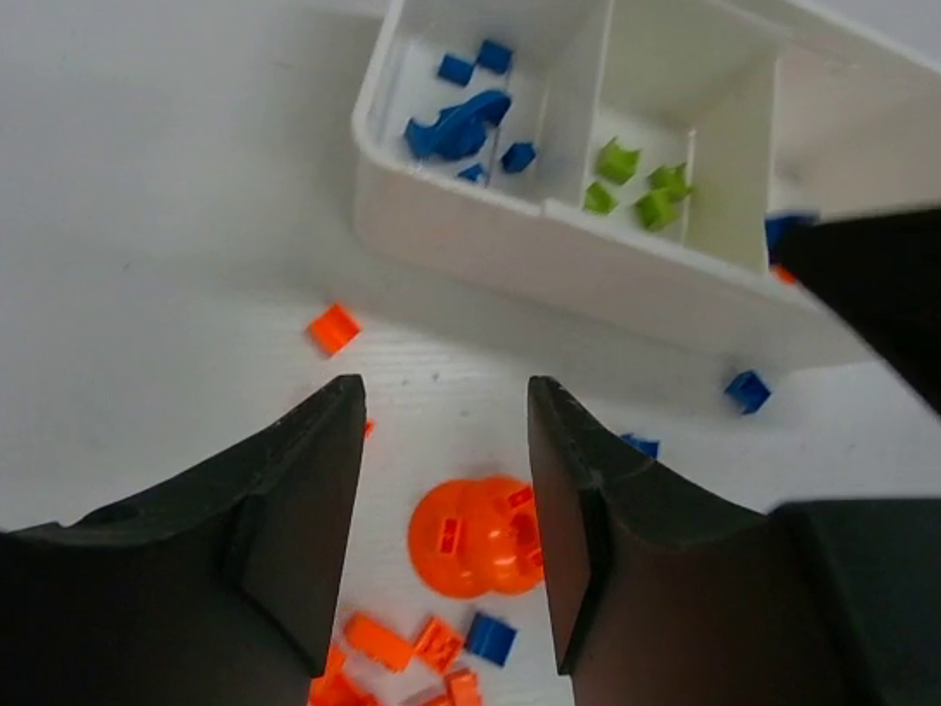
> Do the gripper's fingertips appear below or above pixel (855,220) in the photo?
Below.
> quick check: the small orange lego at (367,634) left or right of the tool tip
Left.
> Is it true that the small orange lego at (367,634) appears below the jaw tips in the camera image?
Yes.
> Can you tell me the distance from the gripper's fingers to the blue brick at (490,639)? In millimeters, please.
162 millimeters.
